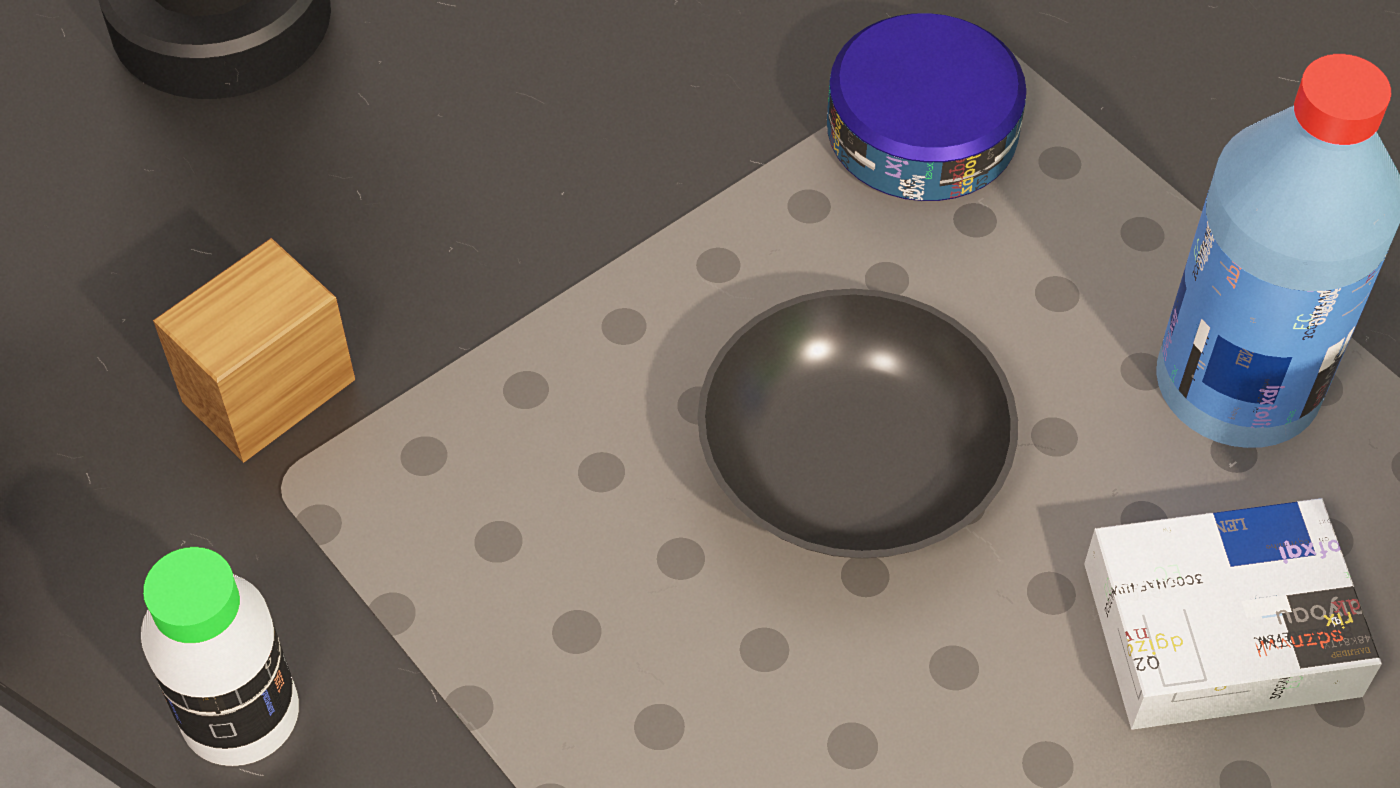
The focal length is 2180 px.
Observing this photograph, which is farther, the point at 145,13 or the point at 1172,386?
the point at 145,13

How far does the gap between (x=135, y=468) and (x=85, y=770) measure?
40.29 inches

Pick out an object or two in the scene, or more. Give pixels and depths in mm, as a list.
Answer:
- bowl (857, 423): 880 mm
- block (256, 349): 836 mm

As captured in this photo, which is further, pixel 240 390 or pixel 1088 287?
pixel 1088 287

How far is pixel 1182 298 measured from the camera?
85.0 centimetres

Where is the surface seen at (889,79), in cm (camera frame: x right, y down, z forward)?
(8.2, -13.6, 94.1)

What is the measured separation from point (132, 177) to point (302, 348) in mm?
159

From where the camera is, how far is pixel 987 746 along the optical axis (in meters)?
0.806

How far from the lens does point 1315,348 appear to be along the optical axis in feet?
2.699

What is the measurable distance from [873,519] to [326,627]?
216 millimetres

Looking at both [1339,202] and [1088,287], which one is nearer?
[1339,202]

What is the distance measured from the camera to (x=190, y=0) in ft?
3.139

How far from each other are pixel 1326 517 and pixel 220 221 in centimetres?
47.6

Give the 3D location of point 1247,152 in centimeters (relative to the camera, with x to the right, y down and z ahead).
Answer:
(19.7, -8.7, 78.5)

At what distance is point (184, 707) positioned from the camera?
76.8 centimetres

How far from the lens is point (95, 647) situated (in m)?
0.832

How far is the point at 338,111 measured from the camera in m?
0.980

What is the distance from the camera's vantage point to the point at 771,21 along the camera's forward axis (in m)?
1.011
